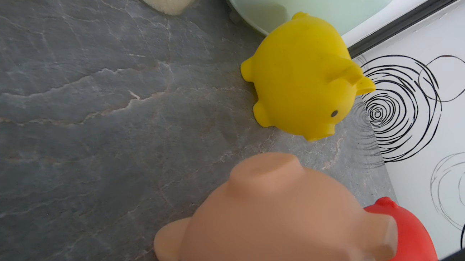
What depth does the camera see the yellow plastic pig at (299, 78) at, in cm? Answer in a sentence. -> Relative to the camera, the yellow plastic pig at (299, 78) sits at a depth of 21.8 centimeters.
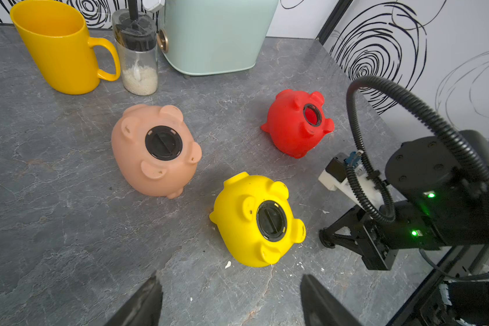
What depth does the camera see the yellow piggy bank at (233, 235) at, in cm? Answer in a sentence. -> Relative to the camera, the yellow piggy bank at (233, 235) sits at a depth of 23.2 centimeters.
